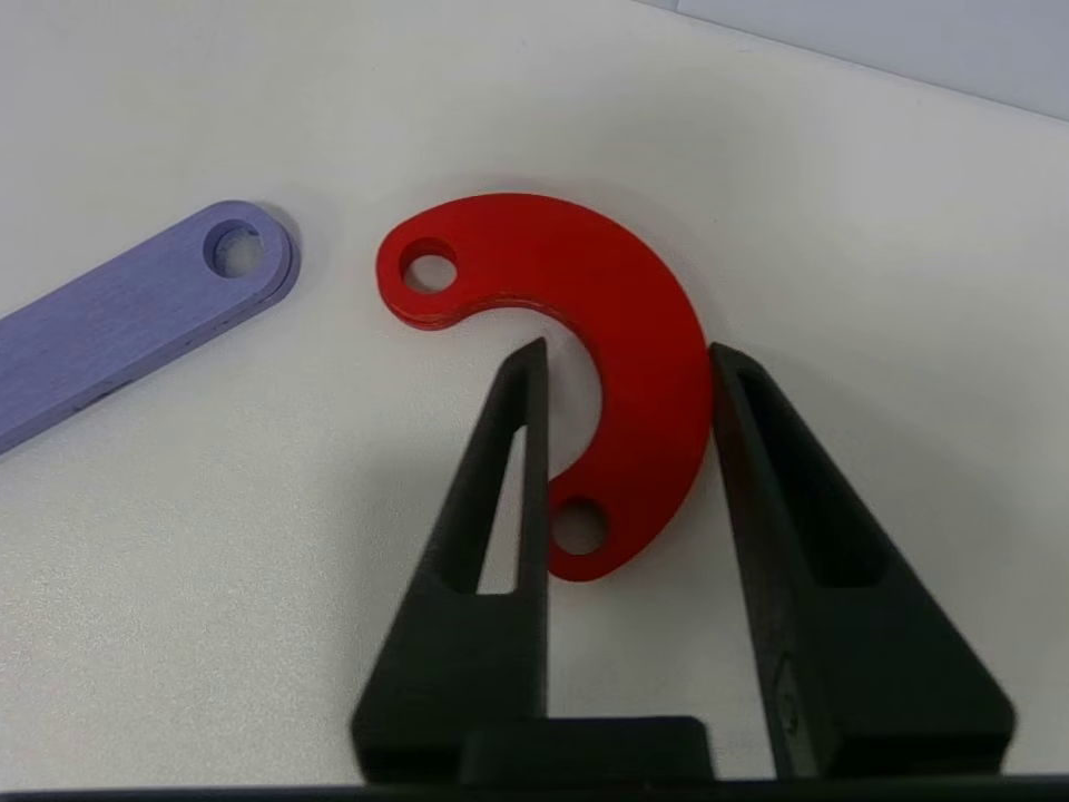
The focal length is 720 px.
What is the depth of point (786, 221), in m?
0.136
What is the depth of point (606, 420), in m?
0.119
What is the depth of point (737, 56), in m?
0.140
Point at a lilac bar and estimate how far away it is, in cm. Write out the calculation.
Pixel: (71, 344)
Edges: (42, 298), (97, 401)
Size in pixels = sqrt((97 - 42)**2 + (401 - 298)**2) = 117 px
Physical size ~ 2.0 cm
Distance = focal length * physical size / size in pixels = 720 * 2.0 / 117 = 12.3 cm
